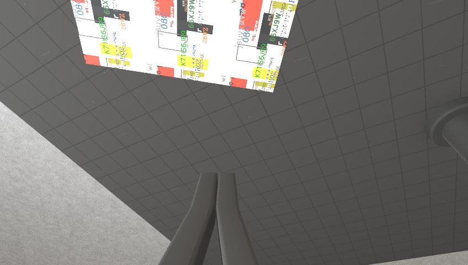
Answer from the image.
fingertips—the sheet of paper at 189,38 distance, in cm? approx 28.8 centimeters
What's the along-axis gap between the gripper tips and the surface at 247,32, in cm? Around 27.8 centimeters forward.
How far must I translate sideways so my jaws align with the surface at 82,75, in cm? From here, 24.3 centimeters left.
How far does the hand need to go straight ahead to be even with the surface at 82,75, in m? I'd say 0.287 meters.
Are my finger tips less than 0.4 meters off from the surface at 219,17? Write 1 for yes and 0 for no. 1
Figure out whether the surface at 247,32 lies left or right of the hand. Right, that's it.
